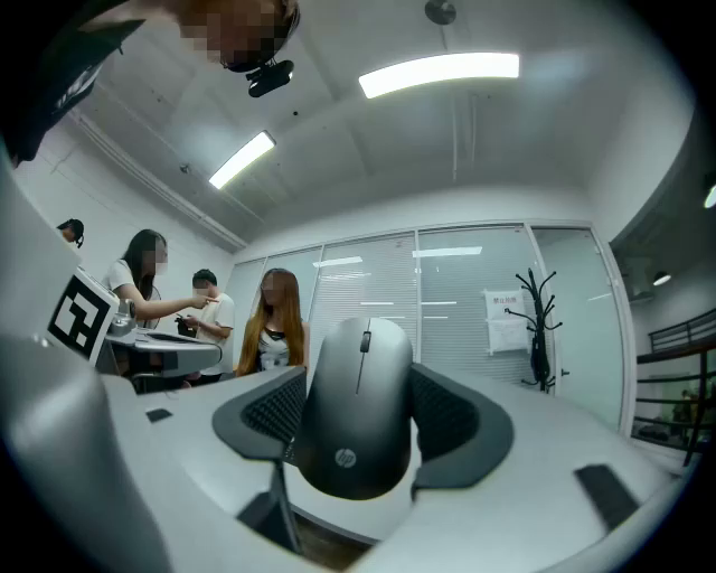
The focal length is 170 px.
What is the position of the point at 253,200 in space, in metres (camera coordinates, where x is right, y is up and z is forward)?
(-1.974, 1.576, 2.669)

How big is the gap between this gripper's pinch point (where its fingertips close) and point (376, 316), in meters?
1.323

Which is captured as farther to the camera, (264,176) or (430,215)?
(264,176)

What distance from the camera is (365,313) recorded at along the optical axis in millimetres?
1447

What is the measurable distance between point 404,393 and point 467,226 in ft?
5.538

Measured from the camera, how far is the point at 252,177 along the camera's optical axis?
2158 mm

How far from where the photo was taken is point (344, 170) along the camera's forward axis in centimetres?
215.4

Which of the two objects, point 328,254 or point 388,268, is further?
point 328,254

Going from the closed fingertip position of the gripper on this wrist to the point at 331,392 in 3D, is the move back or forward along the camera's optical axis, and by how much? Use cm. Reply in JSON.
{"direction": "back", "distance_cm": 2.9}

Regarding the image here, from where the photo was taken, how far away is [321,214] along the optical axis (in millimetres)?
2170

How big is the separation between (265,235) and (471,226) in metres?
2.923

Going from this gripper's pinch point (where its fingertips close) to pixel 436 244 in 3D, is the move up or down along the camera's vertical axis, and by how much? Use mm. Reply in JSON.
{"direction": "up", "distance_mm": 415}

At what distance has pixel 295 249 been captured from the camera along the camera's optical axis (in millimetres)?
2100

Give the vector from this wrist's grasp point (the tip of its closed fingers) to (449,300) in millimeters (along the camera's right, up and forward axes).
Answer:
(715, -71, 1108)

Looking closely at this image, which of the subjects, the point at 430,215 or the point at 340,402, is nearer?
the point at 340,402

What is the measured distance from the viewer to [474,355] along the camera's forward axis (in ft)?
3.307

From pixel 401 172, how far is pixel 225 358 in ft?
9.220

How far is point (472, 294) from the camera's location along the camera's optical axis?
1.152m

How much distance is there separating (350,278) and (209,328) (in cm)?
134.6

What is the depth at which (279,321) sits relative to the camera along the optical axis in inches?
34.29

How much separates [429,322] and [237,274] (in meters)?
3.008

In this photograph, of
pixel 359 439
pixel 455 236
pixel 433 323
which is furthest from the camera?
pixel 455 236

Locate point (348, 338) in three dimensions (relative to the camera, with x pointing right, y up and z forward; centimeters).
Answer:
(-0.6, -3.3, 9.9)

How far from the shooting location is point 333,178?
7.478 feet

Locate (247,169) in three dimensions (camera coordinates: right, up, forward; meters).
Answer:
(-1.754, 1.826, 2.071)

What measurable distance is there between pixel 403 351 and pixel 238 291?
2.986m

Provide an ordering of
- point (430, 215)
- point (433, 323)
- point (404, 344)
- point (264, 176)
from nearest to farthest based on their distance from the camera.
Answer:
point (404, 344) → point (433, 323) → point (430, 215) → point (264, 176)
